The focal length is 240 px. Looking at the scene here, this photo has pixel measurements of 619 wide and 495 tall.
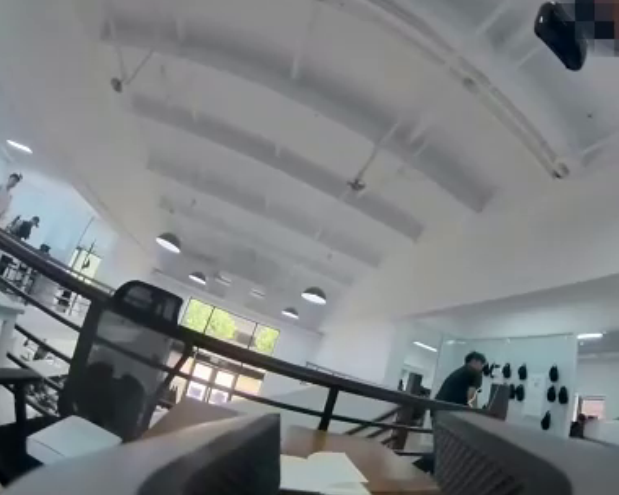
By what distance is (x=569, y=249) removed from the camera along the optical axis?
1449 mm

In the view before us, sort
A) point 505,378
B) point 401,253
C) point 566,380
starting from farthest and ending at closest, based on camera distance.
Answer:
point 401,253 → point 505,378 → point 566,380

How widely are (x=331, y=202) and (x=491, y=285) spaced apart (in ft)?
9.60

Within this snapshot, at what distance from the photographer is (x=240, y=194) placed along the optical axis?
16.655ft

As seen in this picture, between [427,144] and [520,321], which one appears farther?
[520,321]

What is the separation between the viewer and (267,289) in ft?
21.10

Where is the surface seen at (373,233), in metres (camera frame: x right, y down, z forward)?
(1.236, -0.292, 4.708)

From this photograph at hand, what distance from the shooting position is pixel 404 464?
2.320 ft

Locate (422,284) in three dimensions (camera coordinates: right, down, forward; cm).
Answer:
(174.4, 53.4, 350.3)

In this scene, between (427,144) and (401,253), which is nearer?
(427,144)

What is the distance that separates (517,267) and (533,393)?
2.41 m

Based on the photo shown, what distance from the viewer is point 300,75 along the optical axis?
101.89 inches

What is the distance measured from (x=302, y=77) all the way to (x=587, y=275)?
11.077 feet

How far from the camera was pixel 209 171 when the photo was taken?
4.82m

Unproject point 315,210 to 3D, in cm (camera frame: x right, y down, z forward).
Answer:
(10.2, -70.6, 480.3)

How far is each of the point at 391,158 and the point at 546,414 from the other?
4320 mm

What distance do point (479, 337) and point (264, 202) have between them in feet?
16.93

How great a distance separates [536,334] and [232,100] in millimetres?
5850

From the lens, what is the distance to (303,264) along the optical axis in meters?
6.39

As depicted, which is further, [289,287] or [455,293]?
[289,287]

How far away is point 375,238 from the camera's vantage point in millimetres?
4798

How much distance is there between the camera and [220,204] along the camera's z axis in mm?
5349

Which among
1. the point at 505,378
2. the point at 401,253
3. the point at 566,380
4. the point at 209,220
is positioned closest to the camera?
the point at 566,380
